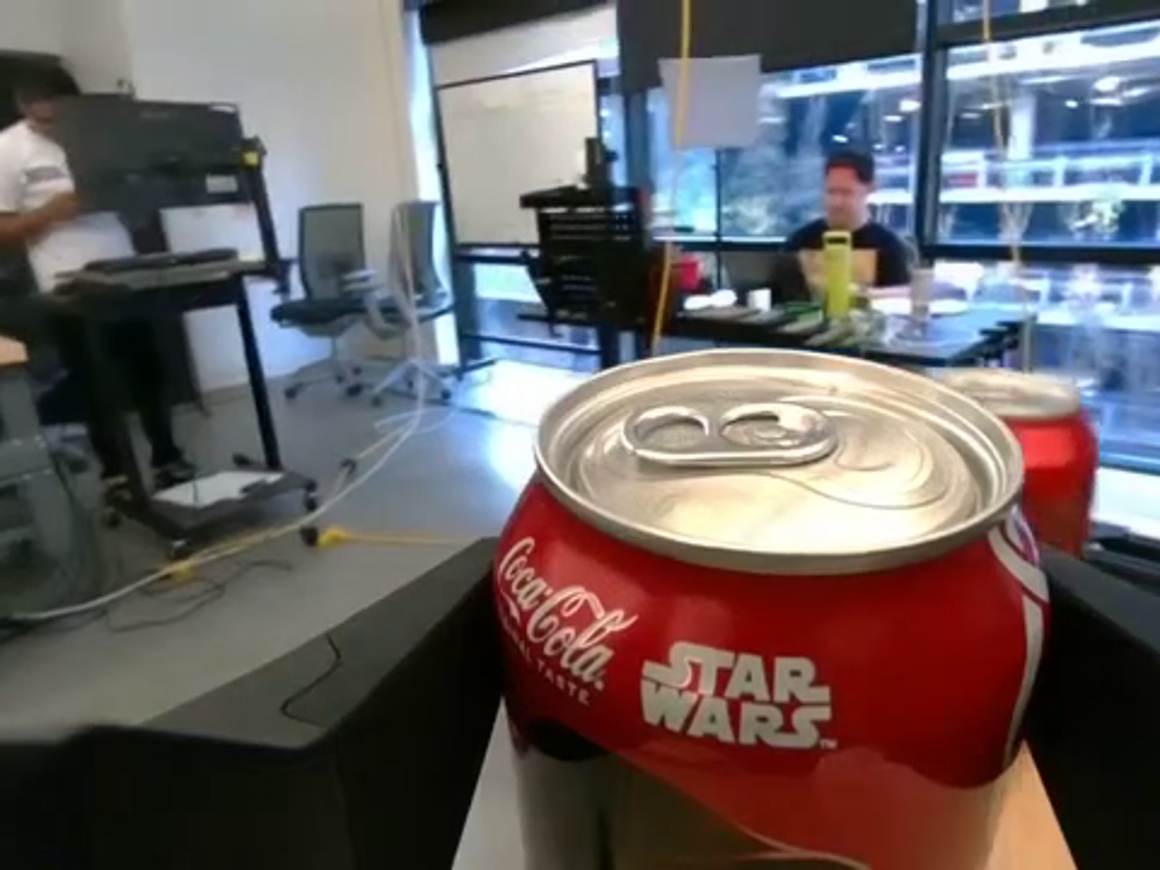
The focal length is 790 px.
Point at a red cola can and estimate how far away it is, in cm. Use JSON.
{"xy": [772, 595], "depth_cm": 7.3}
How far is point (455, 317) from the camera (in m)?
4.695
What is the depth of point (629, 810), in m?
0.079
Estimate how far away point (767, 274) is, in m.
2.686
